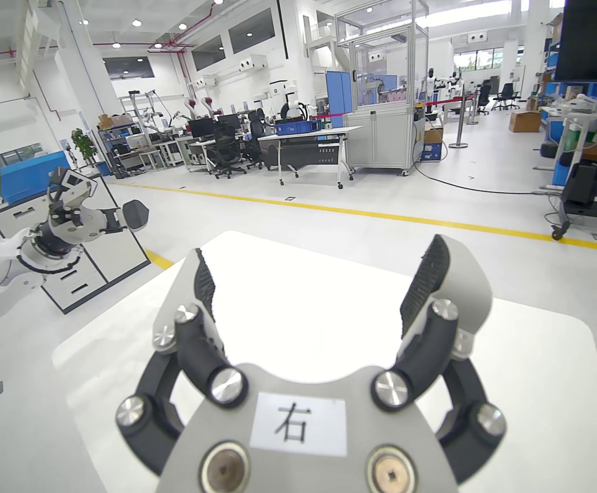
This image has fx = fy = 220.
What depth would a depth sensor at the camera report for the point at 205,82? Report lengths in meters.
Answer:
6.6 meters.
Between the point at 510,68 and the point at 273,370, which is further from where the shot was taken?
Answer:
The point at 510,68.
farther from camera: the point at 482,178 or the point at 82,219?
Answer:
The point at 482,178.
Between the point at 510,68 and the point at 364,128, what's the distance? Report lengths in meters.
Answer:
5.1 meters.
